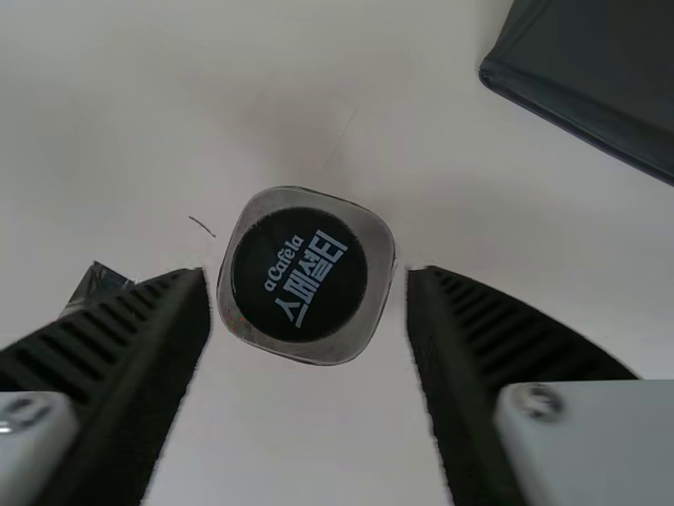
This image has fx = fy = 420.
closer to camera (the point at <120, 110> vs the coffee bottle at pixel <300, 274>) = coffee bottle at pixel <300, 274>
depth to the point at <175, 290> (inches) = 4.1
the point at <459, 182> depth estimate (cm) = 28.6
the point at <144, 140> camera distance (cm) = 28.1
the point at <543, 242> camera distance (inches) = 11.2
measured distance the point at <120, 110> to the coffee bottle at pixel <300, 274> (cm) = 24.0
